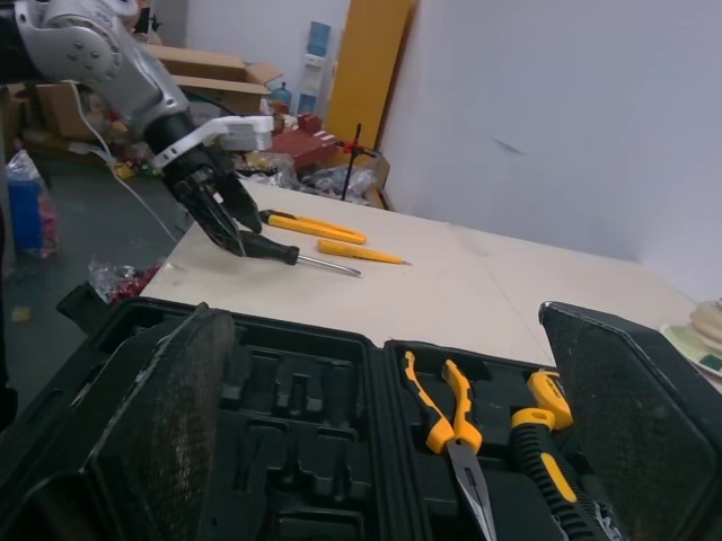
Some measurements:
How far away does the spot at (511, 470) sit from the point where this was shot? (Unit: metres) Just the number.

0.274

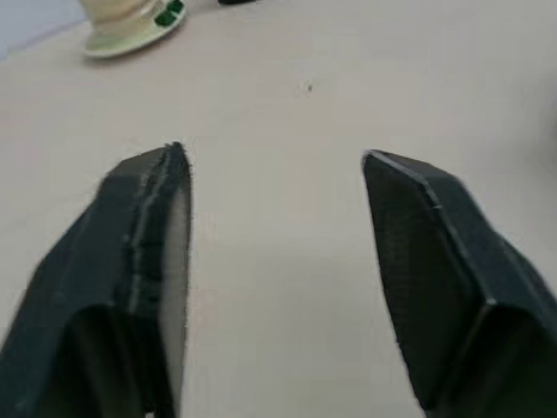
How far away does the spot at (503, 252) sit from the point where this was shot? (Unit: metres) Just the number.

0.063

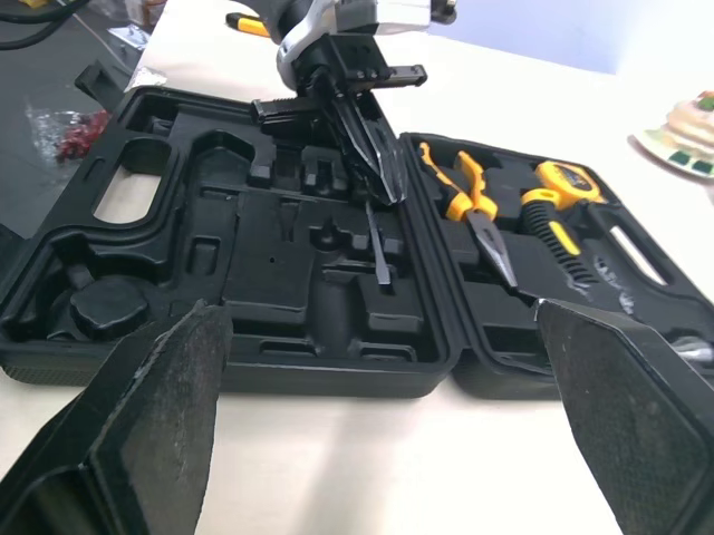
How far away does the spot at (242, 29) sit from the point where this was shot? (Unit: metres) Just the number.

0.511

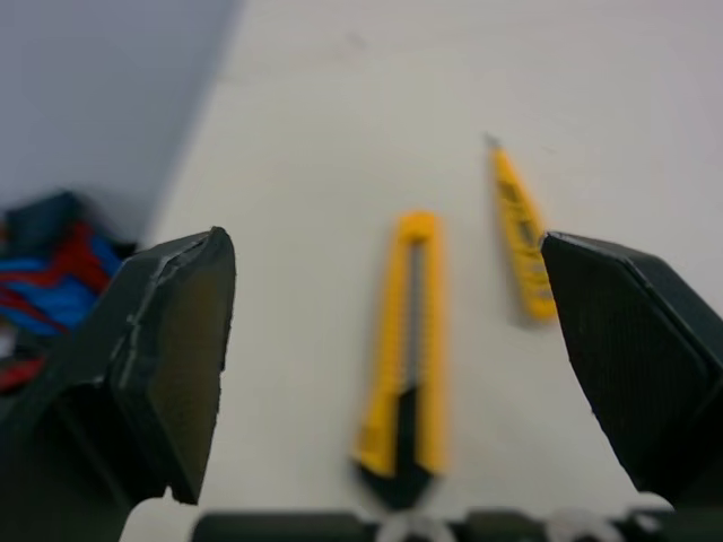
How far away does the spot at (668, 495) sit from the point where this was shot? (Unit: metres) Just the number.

0.063

